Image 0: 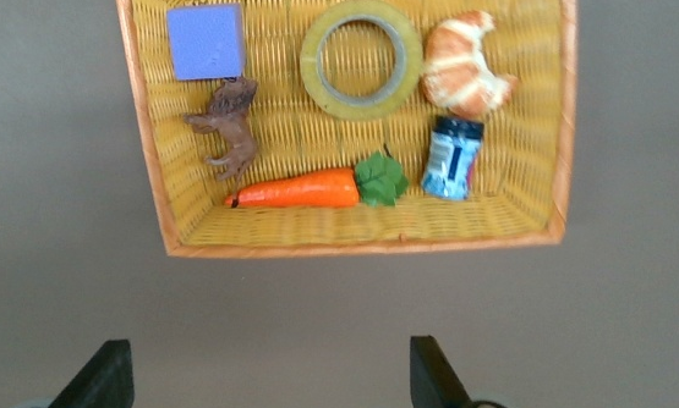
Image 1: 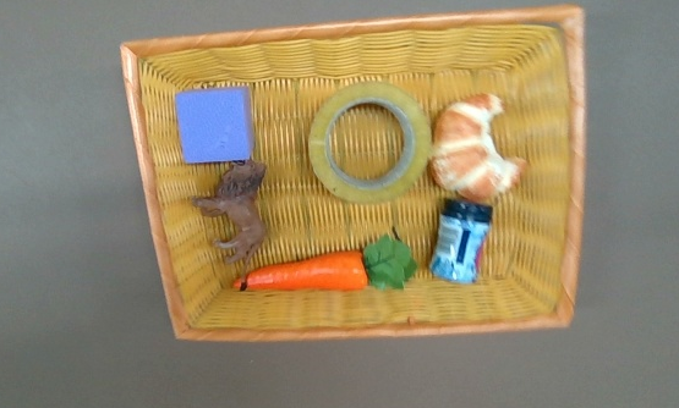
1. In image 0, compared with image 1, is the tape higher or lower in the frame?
Higher.
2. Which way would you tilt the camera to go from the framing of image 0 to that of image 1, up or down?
Up.
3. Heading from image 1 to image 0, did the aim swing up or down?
Down.
